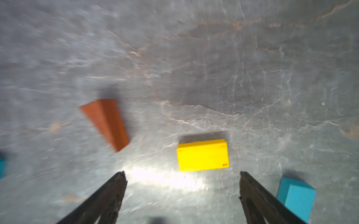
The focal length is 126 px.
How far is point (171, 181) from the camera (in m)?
0.169
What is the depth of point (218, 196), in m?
0.166
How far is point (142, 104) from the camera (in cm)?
16.4
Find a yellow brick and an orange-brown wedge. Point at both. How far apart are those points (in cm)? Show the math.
Yellow brick: pixel (203, 154), depth: about 14.8 cm
Orange-brown wedge: pixel (107, 122), depth: about 14.1 cm
Difference in the image plane: about 11.5 cm
Depth difference = 14.8 - 14.1 = 0.7 cm
Straight-line distance = sqrt(difference in the image plane^2 + depth difference^2) = sqrt(11.5^2 + 0.7^2) = 11.5 cm
